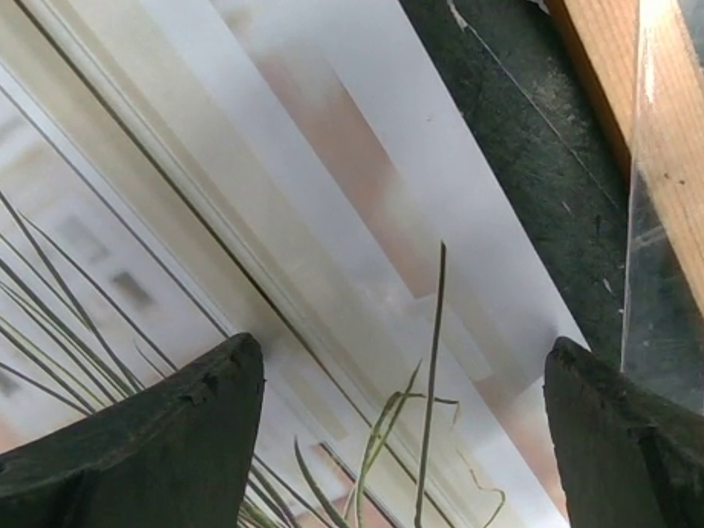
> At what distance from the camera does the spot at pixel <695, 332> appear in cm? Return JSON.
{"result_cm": 14.5}
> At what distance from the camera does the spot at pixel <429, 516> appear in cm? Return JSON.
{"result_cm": 17.7}
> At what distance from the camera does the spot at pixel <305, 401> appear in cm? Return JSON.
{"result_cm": 15.8}
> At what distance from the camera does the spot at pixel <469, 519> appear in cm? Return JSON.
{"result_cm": 17.7}
